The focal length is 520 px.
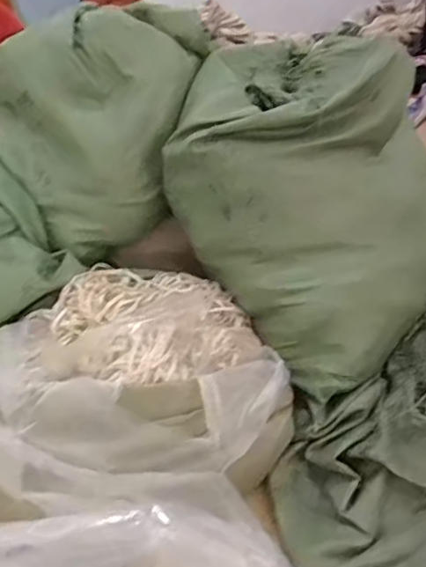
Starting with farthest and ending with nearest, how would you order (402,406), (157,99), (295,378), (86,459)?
(157,99), (295,378), (402,406), (86,459)

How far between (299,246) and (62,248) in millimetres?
524

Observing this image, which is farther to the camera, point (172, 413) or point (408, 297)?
point (408, 297)

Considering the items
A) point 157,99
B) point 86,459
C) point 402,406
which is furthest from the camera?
point 157,99

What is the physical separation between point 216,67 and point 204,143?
278mm

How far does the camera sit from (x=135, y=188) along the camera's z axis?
3.874ft

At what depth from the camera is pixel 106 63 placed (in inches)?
44.58

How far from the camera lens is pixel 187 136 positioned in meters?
1.032

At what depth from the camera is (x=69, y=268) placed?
1176 millimetres

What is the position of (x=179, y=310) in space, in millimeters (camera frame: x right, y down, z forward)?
(-55, 45, 947)

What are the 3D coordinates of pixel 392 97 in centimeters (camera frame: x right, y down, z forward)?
(35.5, -37.1, 98.4)

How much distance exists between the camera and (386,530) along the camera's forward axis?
2.719 ft

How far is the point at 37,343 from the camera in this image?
1.023 m

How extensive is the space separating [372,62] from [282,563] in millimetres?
877

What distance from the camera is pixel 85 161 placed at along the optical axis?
116.2 centimetres

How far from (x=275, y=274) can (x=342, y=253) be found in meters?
0.144

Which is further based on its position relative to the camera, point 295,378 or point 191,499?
point 295,378

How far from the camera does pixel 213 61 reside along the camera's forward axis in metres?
1.169

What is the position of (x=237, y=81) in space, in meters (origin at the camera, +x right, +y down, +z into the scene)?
(0.055, -0.457, 1.155)

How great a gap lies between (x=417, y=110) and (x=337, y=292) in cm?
195.4

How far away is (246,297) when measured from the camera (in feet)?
3.497

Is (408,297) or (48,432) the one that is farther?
(408,297)

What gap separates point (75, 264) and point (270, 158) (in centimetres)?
48.7
